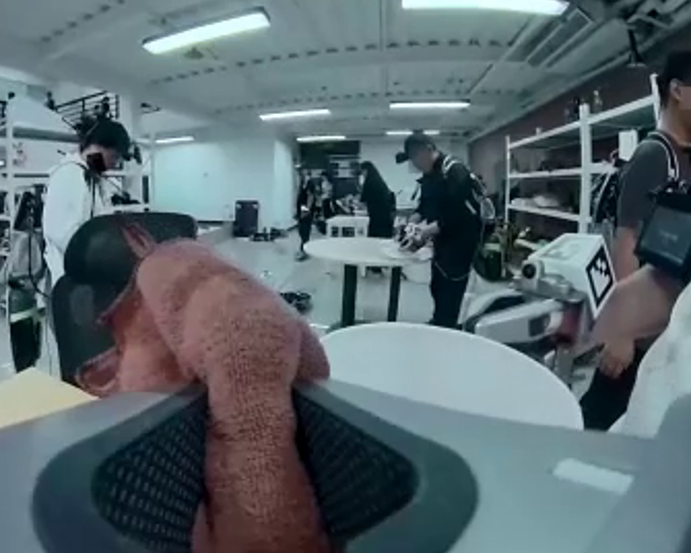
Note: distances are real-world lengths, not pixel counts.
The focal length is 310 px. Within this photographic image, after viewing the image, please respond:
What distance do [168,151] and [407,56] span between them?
161.91 inches

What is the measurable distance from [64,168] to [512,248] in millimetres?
5148

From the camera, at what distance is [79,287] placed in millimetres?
538

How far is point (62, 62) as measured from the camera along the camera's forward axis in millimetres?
1927

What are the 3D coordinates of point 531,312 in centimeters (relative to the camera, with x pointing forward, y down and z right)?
(31.4, 3.9, 18.6)

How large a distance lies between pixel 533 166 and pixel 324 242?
332.9 cm

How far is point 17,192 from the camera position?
1676mm

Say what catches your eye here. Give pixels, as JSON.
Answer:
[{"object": "white round table", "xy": [456, 370]}, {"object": "cloth", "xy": [219, 339]}]

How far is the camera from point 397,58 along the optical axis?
3.234 m

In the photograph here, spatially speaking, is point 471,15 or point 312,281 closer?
point 471,15

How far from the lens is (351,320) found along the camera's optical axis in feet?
8.537

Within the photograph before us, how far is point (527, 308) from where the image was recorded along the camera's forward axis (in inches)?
12.75

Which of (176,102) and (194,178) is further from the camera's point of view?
(194,178)

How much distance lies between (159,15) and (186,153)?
315.7 centimetres

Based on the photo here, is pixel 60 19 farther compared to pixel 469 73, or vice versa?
pixel 469 73

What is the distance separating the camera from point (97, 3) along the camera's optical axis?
1.388 m

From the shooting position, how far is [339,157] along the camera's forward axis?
5079 mm

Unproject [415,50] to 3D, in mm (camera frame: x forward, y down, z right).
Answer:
(3179, -2555, 973)
